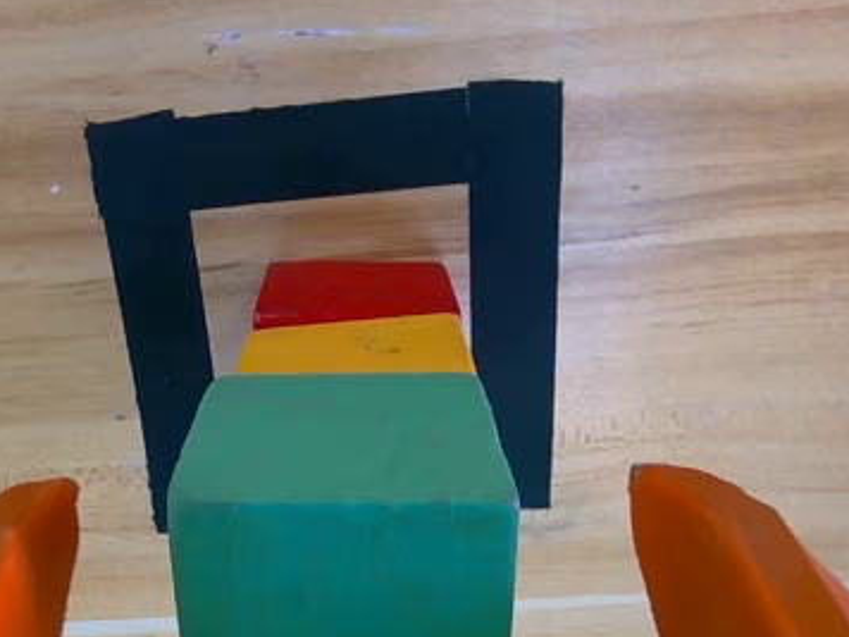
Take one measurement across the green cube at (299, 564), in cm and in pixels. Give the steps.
Actual span ≈ 4.0 cm
Endpoints: (172, 564), (513, 564)
Span in pixels = 513 - 172 = 341 px
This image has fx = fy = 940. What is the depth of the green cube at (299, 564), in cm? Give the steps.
Depth = focal length · actual span / span in pixels = 940 · 4.0 / 341 = 11.0 cm
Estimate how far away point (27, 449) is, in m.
0.239
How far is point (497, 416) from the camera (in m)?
0.229
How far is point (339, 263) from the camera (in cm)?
21.2
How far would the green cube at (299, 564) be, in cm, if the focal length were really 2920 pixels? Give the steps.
Depth = focal length · actual span / span in pixels = 2920 · 4.0 / 341 = 34.3 cm
